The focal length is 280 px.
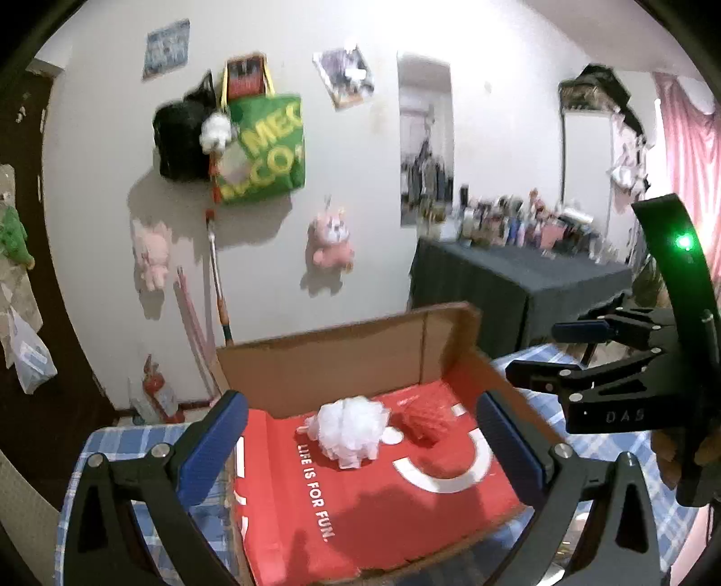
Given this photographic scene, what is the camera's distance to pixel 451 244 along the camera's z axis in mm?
1155

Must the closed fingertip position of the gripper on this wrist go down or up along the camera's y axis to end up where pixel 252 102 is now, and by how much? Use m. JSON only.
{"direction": "up", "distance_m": 0.709}

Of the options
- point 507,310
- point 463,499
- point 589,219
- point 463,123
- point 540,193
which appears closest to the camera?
point 463,499

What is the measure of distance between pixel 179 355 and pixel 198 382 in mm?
181

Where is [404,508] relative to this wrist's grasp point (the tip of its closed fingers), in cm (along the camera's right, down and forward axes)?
(4.9, 18.3, 11.8)

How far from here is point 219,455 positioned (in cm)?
8.1

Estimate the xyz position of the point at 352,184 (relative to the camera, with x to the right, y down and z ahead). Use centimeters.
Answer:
(-3.6, -53.7, 106.5)

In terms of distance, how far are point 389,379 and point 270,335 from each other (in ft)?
3.123

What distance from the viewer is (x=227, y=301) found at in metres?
1.102

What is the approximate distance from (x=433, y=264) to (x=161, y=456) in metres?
1.208

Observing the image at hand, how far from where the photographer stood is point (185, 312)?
104.9 centimetres

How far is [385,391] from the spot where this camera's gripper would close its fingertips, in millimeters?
303

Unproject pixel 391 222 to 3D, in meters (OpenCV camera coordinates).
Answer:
(0.138, -0.406, 1.199)

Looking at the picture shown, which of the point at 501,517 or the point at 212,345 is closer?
the point at 501,517

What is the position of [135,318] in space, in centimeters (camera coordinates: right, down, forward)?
(-104.3, 2.6, 96.6)

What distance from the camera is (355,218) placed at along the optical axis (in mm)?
1137

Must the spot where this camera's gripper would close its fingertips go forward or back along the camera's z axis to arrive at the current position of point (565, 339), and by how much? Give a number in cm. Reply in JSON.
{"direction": "forward", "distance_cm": 5.6}

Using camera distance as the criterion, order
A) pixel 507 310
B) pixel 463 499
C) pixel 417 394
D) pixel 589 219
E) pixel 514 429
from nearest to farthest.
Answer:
pixel 514 429 < pixel 463 499 < pixel 417 394 < pixel 507 310 < pixel 589 219

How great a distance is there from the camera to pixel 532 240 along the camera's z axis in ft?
3.902

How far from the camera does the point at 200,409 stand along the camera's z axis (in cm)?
127.4

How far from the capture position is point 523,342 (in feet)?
2.477

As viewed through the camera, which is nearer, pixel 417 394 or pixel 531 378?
pixel 531 378

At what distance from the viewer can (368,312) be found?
136.2 cm

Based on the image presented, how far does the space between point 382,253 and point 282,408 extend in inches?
39.19

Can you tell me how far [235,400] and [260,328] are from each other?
1.181 meters

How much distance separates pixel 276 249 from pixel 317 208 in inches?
9.38

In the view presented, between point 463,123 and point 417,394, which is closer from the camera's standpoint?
point 417,394
